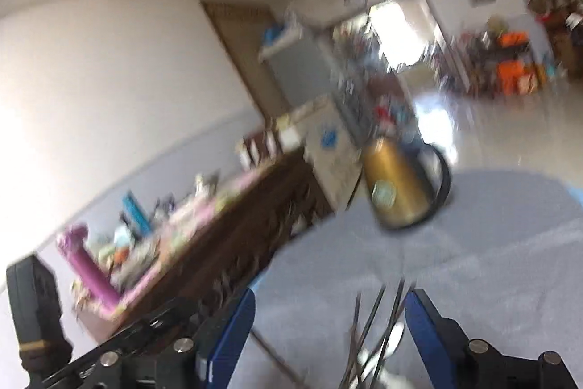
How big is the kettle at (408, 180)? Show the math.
True span ~ 18.7 cm
Opposite edges: (398, 141), (420, 223)
Span in the image = sqrt((420 - 398)**2 + (223 - 141)**2) = 85 px
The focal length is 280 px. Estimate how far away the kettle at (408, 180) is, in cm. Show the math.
Depth = focal length * true span / span in the image = 280 * 18.7 / 85 = 61.6 cm
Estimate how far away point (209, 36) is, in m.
2.077
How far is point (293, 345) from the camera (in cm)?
44.9
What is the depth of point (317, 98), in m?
2.875
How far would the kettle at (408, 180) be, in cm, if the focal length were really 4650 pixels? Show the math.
Depth = focal length * true span / span in the image = 4650 * 18.7 / 85 = 1023.0 cm
